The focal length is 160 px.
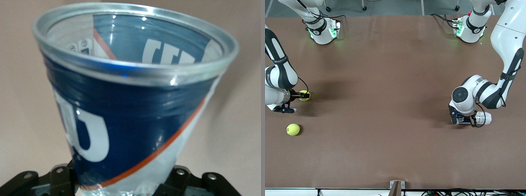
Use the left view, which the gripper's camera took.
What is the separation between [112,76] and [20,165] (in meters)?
0.302

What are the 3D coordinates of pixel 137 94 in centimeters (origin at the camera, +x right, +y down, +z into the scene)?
(0.4, -0.3, 10.2)

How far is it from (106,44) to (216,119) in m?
0.125

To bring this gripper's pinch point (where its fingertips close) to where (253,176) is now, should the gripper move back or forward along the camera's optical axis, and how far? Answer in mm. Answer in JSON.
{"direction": "forward", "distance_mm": 31}

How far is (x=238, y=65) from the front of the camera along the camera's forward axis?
120mm

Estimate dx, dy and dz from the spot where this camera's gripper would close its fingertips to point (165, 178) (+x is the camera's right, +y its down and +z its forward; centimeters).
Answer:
(3.1, -1.3, -6.7)

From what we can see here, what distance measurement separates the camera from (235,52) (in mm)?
117

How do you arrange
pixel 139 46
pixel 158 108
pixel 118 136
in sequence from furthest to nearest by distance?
1. pixel 139 46
2. pixel 158 108
3. pixel 118 136

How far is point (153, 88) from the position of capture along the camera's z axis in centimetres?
10.8

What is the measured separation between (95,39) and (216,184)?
13.7cm

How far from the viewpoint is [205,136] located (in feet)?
0.557

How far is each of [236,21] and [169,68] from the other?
52 mm

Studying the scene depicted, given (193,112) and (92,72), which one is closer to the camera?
(92,72)

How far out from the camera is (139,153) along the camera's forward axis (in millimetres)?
91

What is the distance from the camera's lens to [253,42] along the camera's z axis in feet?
0.358

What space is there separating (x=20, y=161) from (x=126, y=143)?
28.5 centimetres

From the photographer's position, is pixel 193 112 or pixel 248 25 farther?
pixel 193 112

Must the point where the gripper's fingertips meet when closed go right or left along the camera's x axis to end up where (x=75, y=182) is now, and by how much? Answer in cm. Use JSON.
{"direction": "left", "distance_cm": 3.3}

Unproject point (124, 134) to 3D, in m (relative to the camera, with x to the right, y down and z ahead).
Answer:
(-0.004, 0.020, 0.092)

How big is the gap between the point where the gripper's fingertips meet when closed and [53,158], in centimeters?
14.8

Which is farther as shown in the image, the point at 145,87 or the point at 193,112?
the point at 193,112

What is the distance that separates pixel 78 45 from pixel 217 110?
13.6 centimetres

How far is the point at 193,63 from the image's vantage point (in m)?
0.131

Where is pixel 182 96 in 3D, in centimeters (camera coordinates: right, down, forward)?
(4.1, -0.3, 12.9)

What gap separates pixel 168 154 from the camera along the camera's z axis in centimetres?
14.3

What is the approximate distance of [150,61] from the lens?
0.476 ft

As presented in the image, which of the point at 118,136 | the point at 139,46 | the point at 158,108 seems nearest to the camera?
the point at 118,136
